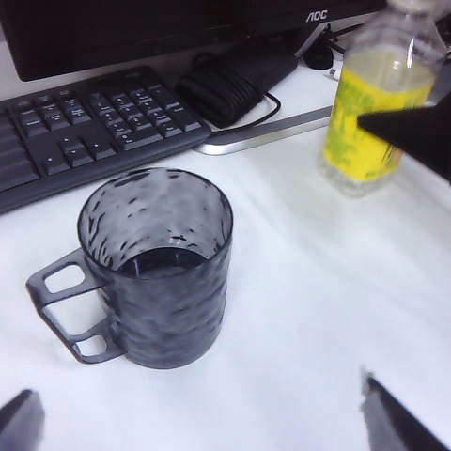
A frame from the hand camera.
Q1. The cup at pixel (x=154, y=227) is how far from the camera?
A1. 26.5 centimetres

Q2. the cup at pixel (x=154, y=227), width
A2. 8.2 centimetres

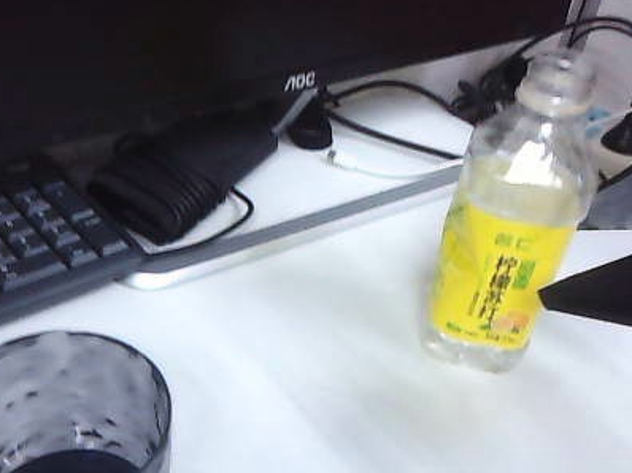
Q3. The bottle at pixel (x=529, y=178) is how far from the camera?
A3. 31.5 centimetres

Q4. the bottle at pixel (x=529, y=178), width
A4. 5.4 centimetres

